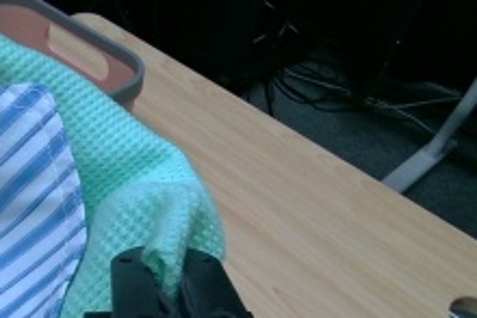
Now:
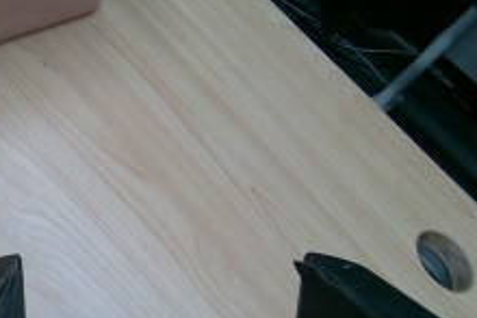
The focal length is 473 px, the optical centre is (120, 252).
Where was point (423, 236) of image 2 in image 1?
[458, 303]
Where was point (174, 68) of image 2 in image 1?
hidden
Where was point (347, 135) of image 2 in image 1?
[361, 220]
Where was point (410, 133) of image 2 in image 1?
[475, 174]
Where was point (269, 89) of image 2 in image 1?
[280, 195]
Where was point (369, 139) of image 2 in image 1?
[384, 220]
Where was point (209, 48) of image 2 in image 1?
[220, 171]
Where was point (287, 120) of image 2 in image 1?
[299, 219]
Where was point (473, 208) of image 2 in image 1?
out of view
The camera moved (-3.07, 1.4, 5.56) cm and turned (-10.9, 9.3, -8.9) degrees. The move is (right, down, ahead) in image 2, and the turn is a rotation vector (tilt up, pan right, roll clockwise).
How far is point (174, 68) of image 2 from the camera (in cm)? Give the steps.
Match in image 1: hidden, so can't triangulate
Estimated depth ≈ 34.5 cm
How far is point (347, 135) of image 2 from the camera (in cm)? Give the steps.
Match in image 1: (361, 220)
Lens distortion: small
Corrected for the turn = (361, 220) rotated by (10.9, -9.3, 8.9) degrees = (284, 164)
Parallax in x = 284 - 347 = -63 px
Pixels from centre = 284 - 120 = 164 px
Depth = (focal length × move right - pixels from centre × move ahead) / parallax = (473 × (-3.07) - 164 × 5.56) / (-63) = (-1452.11 - 911.84) / (-63) = -2363.95 / (-63) = 37.5 cm
